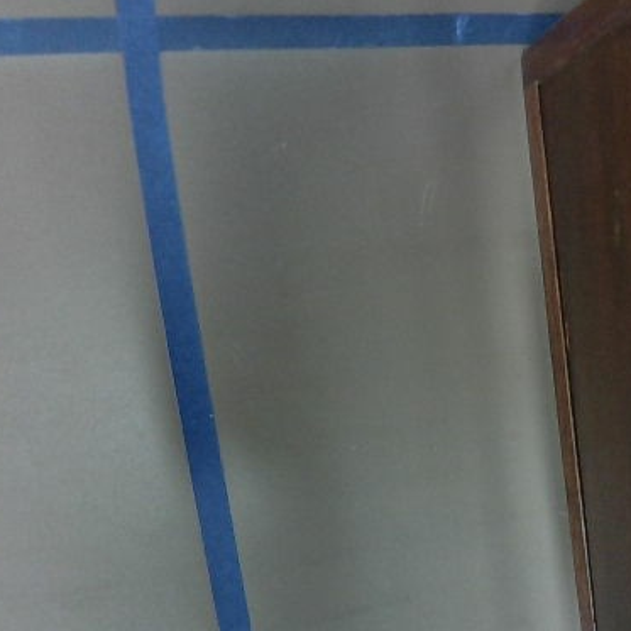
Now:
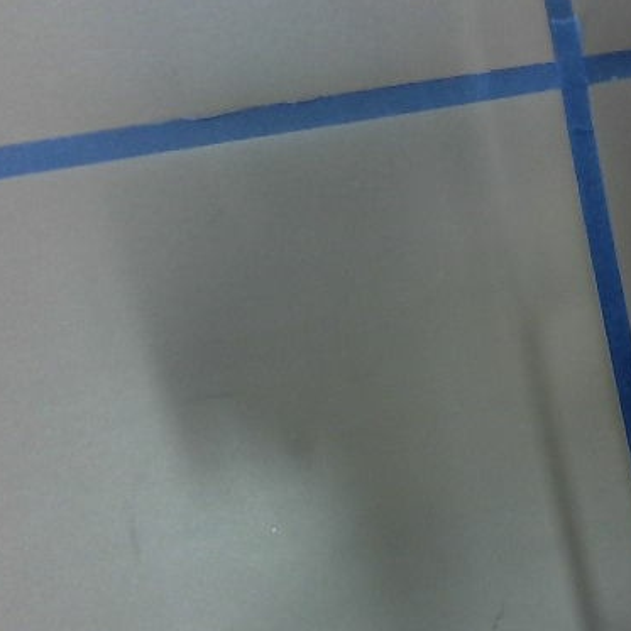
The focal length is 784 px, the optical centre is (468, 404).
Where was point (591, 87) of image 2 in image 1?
[164, 54]
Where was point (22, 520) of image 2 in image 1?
out of view
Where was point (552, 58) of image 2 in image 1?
[115, 14]
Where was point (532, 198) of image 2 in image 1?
[77, 184]
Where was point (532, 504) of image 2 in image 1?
[60, 550]
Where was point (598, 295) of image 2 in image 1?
[162, 308]
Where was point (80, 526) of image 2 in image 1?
out of view
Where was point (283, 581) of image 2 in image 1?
out of view
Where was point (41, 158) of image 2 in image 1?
out of view
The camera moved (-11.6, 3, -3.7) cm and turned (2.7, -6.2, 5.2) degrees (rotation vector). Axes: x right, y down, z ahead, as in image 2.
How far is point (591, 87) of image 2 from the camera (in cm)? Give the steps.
In image 1: (164, 54)
Lens distortion: small
Corrected for the turn = (164, 54) rotated by (-2.7, 6.2, -5.2) degrees = (236, 133)
Disparity in x = 236 − 591 = -355 px
Pixels from centre = 236 − 468 = -232 px
Depth = (focal length × move right − pixels from centre × move ahead) / disparity = (784 × (-11.6) − (-232) × (-3.7)) / (-355) = (-9094.4 − 858.4) / (-355) = -9952.8 / (-355) = 28.0 cm
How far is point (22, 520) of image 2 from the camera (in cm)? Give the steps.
In image 1: out of view, so can't triangulate
Estimated depth ≈ 25.1 cm
